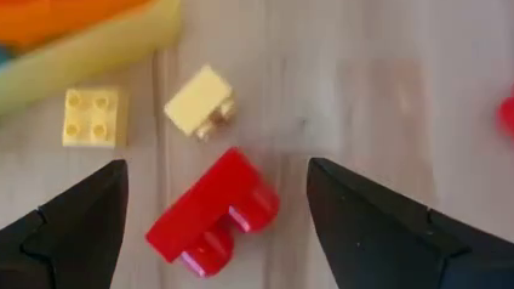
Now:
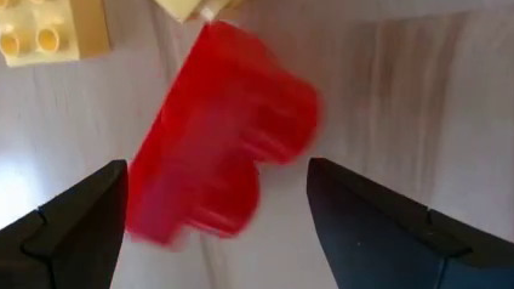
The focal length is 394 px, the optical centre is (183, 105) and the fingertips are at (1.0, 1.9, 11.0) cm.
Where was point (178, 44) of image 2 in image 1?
[171, 151]
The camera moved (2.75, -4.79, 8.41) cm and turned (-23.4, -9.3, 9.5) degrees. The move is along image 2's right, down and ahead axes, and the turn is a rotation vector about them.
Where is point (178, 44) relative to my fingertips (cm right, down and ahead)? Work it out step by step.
Match in image 1: (171, 151)
Lens distortion: small
Corrected for the turn = (171, 151) rotated by (23.4, 9.3, -9.5) degrees = (231, -18)
Parallax in y = -18 − 44 = -62 px
Pixels from centre = -18 − 105 = -123 px
Depth = (focal length × move down − pixels from centre × move ahead) / parallax = (394 × (-4.79) − (-123) × 8.41) / (-62) = (-1887.26 − (-1034.43)) / (-62) = -852.83 / (-62) = 13.8 cm
Right of the camera = (x − centre x) × depth / focal length = (178 − 183) × 13.8 / 394 = -0.2 cm
Down from the camera = (y − centre y) × depth / focal length = (44 − 105) × 13.8 / 394 = -2.1 cm
From the fingertips = (right, down, depth) − fingertips = (-0.2, -2.1, 13.8) − (1.0, 1.9, 11.0) = (-1.2, -4.0, 2.8) cm
Is that point where the fingertips would close? no
